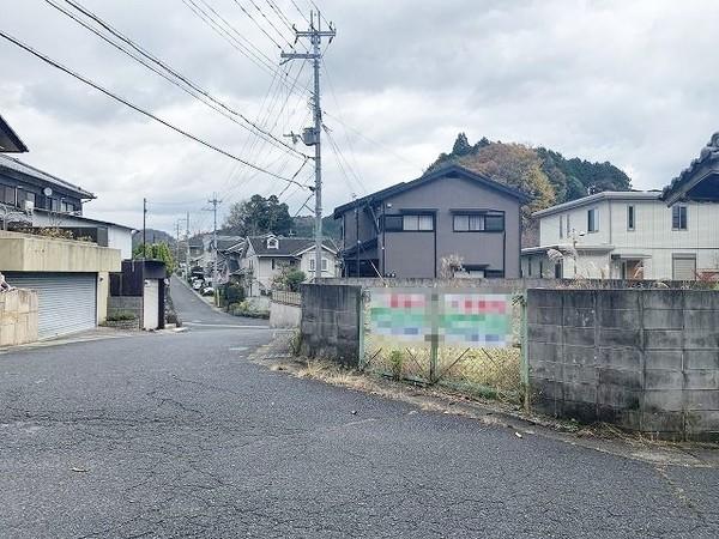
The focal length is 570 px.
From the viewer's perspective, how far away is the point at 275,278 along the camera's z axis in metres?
45.6

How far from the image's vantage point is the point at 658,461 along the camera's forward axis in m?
4.68

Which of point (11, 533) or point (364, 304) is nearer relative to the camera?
point (11, 533)

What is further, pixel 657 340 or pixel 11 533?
pixel 657 340

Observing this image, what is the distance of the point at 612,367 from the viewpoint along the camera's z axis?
530 cm

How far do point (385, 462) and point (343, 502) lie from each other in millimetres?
865

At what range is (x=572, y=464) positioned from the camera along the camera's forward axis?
4633 millimetres

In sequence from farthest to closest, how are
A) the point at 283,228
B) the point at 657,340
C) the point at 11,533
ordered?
the point at 283,228, the point at 657,340, the point at 11,533

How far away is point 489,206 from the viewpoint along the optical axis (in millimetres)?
28031

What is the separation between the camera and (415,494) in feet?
13.1

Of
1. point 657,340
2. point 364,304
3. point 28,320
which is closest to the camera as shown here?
point 657,340

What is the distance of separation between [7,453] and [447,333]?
4614mm

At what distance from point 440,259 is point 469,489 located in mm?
23437

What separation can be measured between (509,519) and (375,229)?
1014 inches

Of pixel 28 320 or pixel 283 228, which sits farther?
pixel 283 228

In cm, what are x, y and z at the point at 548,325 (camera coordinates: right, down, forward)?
(192, 57, 583)

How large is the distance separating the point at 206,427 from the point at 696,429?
14.9 feet

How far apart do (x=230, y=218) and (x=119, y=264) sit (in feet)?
188

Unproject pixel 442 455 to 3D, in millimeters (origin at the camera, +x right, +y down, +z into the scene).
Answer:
(701, 1569, 4820)

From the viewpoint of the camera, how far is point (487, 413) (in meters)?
6.05

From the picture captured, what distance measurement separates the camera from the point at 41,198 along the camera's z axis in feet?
85.7

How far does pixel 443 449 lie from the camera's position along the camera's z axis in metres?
4.97

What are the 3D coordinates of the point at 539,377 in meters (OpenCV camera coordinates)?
(1.86, 1.12, 5.90)
